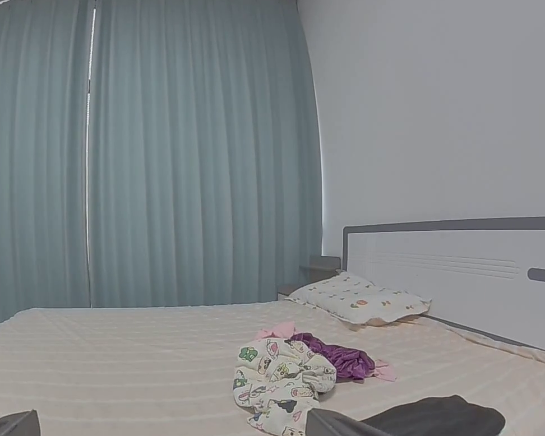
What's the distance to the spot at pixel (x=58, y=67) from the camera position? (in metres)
1.623
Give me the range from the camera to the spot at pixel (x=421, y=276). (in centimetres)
139.8
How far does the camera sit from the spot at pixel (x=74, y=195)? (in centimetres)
161.6
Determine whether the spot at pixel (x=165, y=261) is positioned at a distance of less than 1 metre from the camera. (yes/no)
no
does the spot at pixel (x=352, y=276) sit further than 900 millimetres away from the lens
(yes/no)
yes
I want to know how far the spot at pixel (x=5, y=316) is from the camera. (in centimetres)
132.8
